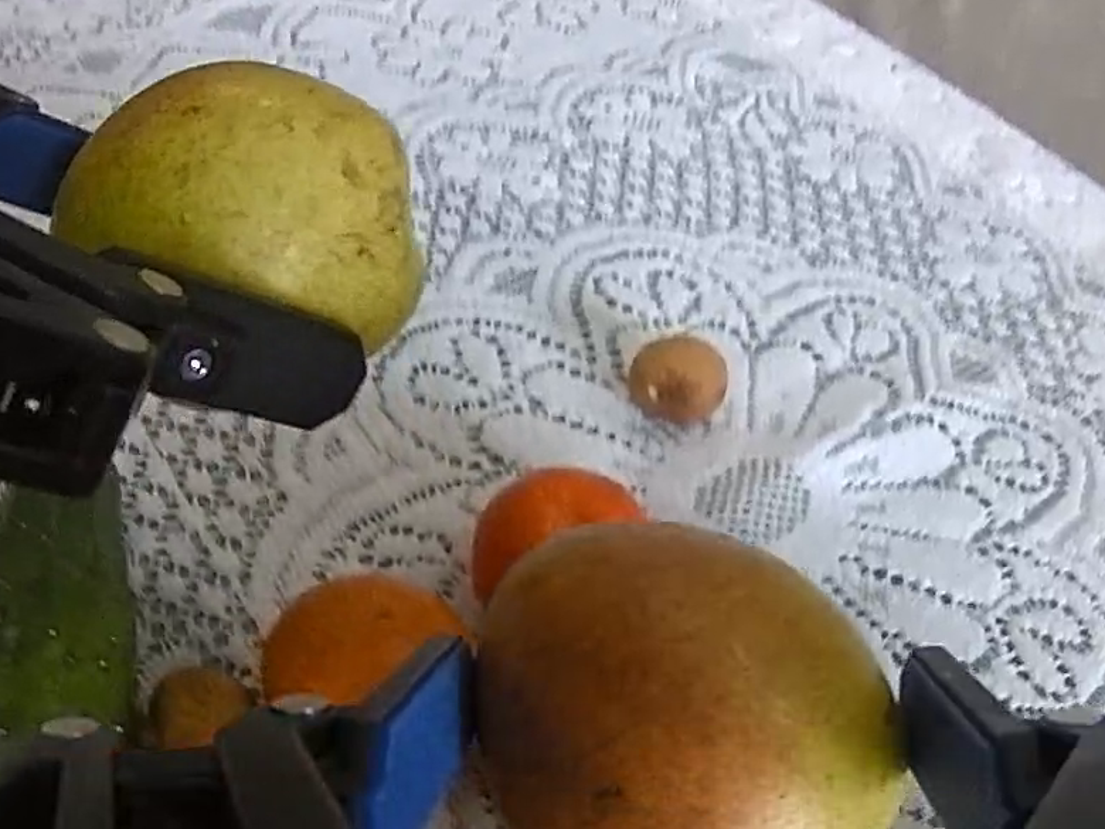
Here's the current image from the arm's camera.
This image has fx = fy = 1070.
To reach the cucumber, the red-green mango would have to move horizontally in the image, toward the left.
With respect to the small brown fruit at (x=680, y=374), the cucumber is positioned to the left in the frame.
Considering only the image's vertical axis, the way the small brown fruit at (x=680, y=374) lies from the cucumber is up.
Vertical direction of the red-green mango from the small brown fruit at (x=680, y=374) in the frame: down
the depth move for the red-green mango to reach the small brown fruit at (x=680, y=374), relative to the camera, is farther
